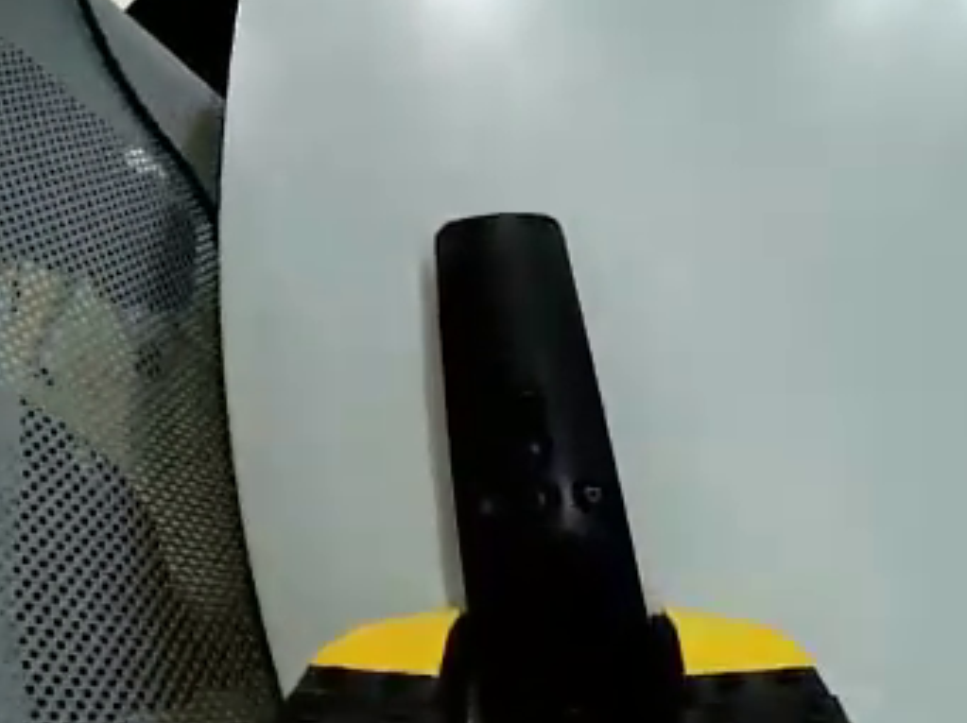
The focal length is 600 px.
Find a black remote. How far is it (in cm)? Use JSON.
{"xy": [577, 673], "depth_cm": 10.9}
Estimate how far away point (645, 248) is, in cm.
18.3
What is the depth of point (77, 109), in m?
0.15
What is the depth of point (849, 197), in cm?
19.7
